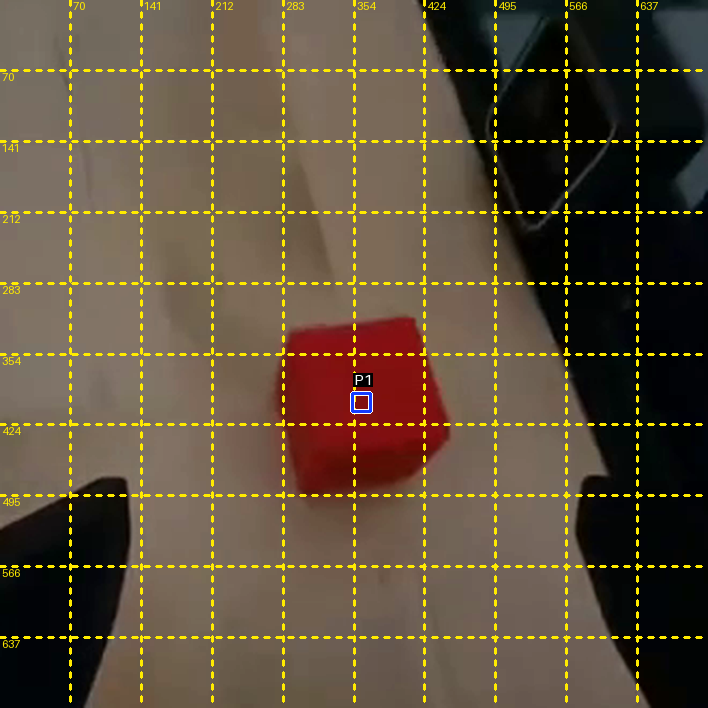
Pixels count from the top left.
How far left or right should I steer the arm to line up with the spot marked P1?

0.003m right

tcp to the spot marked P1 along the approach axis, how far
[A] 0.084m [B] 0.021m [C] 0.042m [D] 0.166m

C

